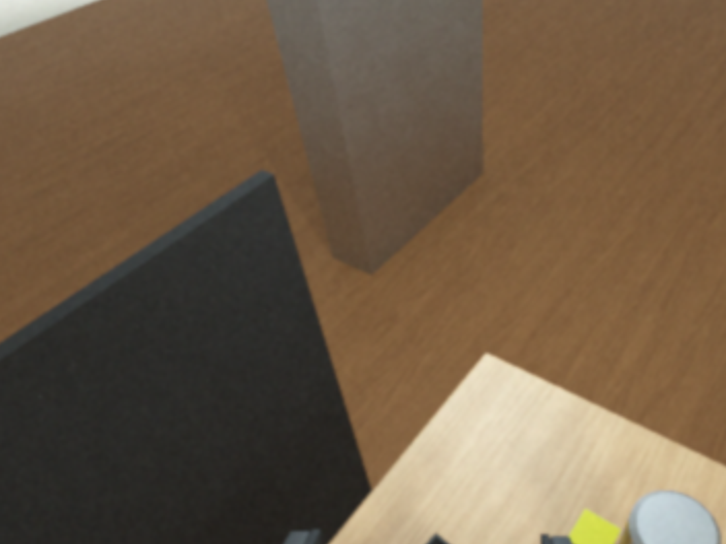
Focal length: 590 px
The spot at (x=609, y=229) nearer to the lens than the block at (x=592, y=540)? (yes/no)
no

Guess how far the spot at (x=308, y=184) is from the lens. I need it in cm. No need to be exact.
roughly 249 cm

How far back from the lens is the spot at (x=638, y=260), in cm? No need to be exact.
roughly 187 cm

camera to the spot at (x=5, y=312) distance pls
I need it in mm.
roughly 2151 mm

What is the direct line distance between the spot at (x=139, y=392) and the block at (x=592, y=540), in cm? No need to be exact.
roughly 48 cm

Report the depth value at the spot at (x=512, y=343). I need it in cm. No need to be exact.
roughly 169 cm

